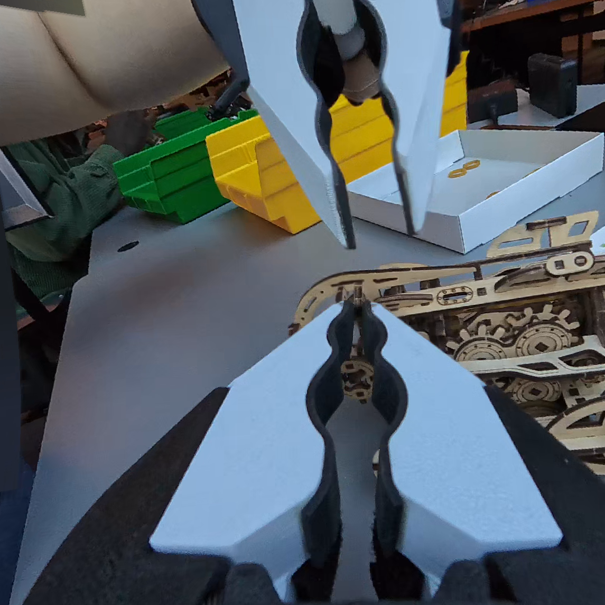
What's nearer the camera in this picture, the surface at (404, 485) or the surface at (309, 361)? Answer: The surface at (404, 485) is nearer.
What margin of depth does the surface at (340, 104) have over the surface at (63, 61)? Answer: That's about 129 mm.
From the camera's point of view, is the surface at (600, 261) more than 200 mm away? Answer: No.
What's the distance from my viewpoint to the surface at (598, 517)? Answer: I'd estimate 58 mm.
How much distance separates the camera from the surface at (205, 120)? Answer: That's 1508 mm.
